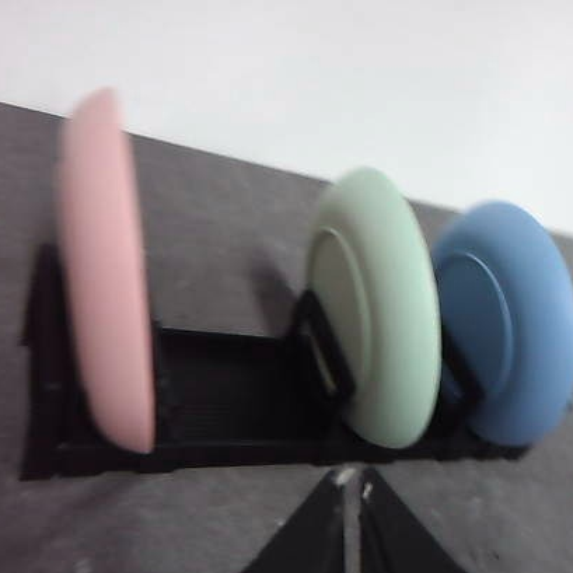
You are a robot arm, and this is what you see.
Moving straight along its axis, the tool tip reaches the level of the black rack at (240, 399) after 32 centimetres.
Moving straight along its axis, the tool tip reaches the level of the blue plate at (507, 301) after 32 centimetres.
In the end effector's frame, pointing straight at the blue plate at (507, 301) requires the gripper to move down.
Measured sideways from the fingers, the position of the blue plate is 11 centimetres right.
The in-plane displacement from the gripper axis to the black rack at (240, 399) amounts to 8 centimetres left and 14 centimetres down.
